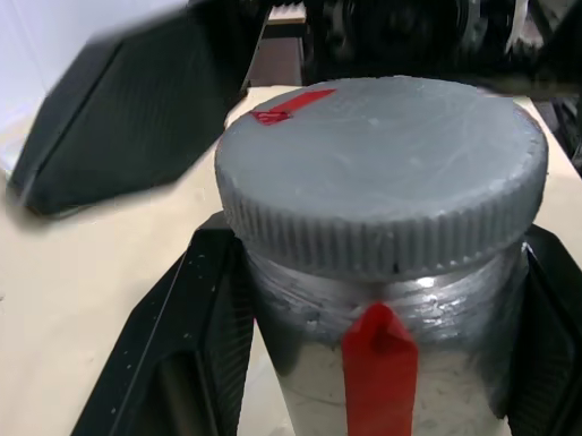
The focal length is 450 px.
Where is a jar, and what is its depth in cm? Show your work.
Pixel: (383, 393)
Opposite edges: (250, 268), (524, 268)
Size in pixels = 524 - 250 = 274 px
Actual size: about 4.1 cm
Depth = focal length * actual size / size in pixels = 450 * 4.1 / 274 = 6.7 cm
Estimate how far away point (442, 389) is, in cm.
6.5
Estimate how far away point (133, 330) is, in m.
0.062
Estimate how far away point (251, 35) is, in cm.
10.8
